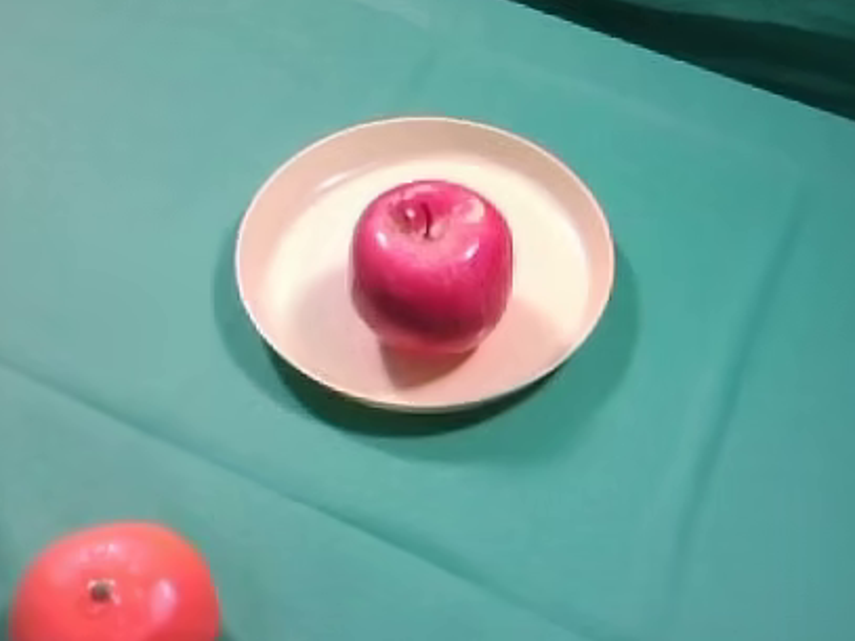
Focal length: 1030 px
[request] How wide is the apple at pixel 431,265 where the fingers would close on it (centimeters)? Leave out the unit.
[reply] 7.0
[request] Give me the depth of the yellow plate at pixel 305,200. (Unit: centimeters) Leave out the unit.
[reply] 53.7
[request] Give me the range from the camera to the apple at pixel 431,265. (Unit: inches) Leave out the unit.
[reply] 17.3
